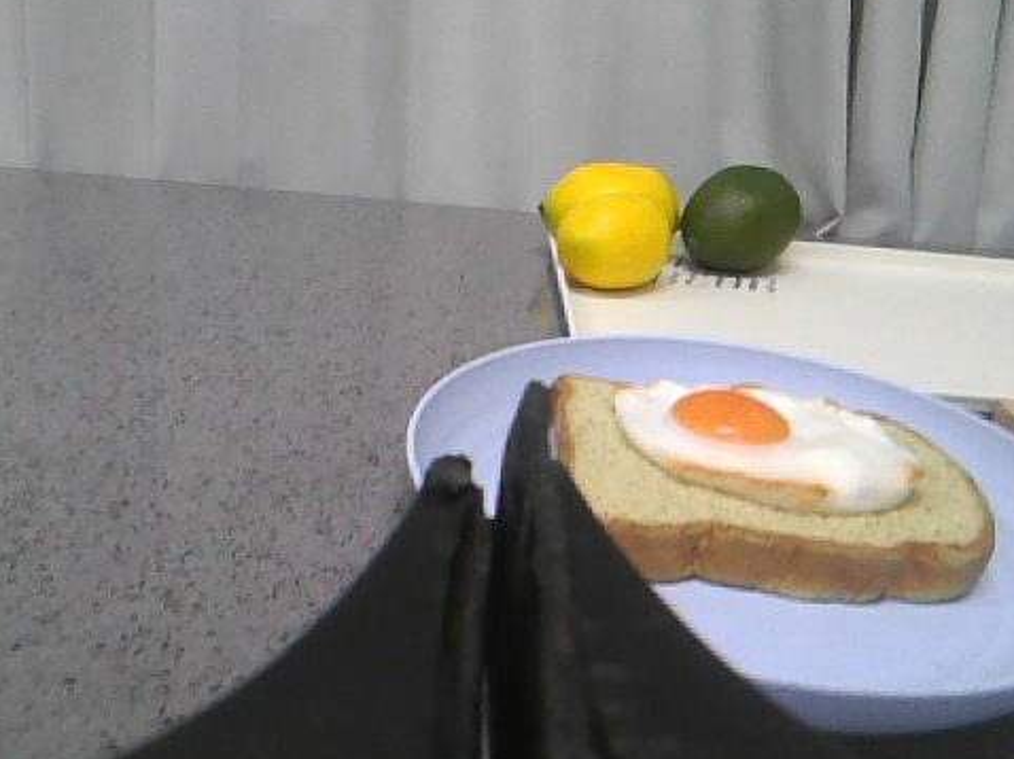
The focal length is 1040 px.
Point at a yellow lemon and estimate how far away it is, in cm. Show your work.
Pixel: (614, 236)
Edge pixels: (556, 241), (671, 241)
Apparent span = 671 - 556 = 115 px
Real span ≈ 6.7 cm
Depth = focal length * real span / apparent span = 1040 * 6.7 / 115 = 60.6 cm
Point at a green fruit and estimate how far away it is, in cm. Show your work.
Pixel: (741, 217)
Edge pixels: (697, 262), (782, 176)
Apparent span = sqrt((782 - 697)^2 + (262 - 176)^2) = 121 px
Real span ≈ 7.5 cm
Depth = focal length * real span / apparent span = 1040 * 7.5 / 121 = 64.5 cm
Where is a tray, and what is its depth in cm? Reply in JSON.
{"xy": [970, 331], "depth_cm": 59.5}
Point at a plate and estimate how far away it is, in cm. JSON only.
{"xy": [885, 666], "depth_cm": 29.0}
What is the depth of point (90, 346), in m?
0.47
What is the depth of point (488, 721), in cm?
10.0
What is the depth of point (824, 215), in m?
0.81
